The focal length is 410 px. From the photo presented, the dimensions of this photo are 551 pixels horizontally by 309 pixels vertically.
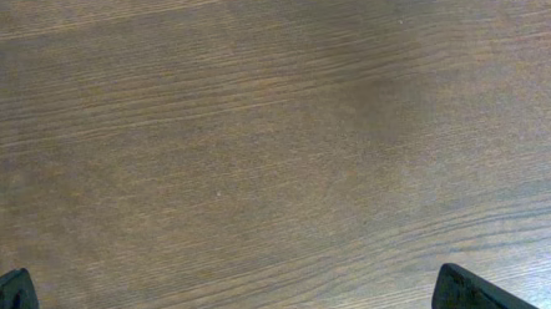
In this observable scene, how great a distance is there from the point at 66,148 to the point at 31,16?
13.0 cm

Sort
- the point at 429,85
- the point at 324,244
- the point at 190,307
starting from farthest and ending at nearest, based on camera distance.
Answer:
the point at 429,85
the point at 324,244
the point at 190,307

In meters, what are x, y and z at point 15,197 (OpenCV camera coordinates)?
(-0.220, 0.037, 0.323)

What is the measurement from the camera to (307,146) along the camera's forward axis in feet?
1.180

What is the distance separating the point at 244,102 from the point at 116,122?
11.4 cm

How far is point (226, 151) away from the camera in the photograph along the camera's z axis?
0.350 meters

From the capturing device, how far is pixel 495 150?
1.244ft

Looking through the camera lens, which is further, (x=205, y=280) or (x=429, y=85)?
(x=429, y=85)

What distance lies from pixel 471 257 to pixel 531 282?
0.055m

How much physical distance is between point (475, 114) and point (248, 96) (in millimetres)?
206

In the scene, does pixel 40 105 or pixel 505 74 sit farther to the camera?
pixel 505 74

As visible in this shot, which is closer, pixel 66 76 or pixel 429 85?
pixel 66 76

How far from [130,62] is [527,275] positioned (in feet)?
1.285

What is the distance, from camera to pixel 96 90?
0.345 metres

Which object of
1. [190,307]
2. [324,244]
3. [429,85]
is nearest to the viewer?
[190,307]

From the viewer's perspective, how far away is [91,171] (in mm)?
334

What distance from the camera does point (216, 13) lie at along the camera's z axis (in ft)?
1.210

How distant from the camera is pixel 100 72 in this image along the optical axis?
34.8 cm

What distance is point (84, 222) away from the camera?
0.327 m

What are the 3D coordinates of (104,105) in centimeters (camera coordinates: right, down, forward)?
(-15.2, -4.3, 34.4)

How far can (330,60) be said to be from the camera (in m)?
0.374

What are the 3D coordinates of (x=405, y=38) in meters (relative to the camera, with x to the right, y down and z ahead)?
(0.120, -0.109, 0.386)
